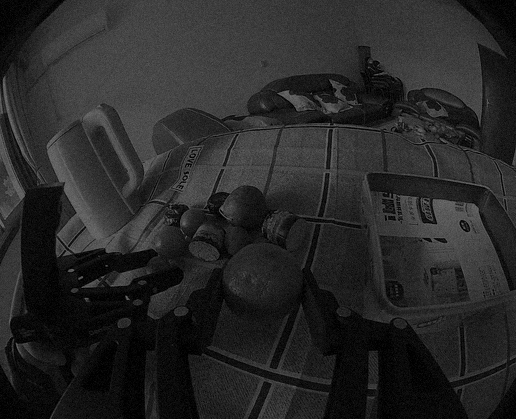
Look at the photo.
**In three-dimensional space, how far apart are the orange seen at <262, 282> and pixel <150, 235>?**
21.8 cm.

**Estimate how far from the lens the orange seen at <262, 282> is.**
9.5 cm.

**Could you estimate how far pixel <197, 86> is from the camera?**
175.7 cm.

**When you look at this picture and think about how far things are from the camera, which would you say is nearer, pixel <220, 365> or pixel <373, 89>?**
Pixel <220, 365>.

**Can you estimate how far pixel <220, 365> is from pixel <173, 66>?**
241.3 cm.

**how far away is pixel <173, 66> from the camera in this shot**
148.3 cm.

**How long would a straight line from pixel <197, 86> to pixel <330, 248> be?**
233.3 cm.

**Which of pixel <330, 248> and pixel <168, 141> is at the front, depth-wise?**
Pixel <330, 248>.

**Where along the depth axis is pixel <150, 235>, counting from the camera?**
24.8 cm.

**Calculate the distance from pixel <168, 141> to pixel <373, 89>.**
352.3 cm.

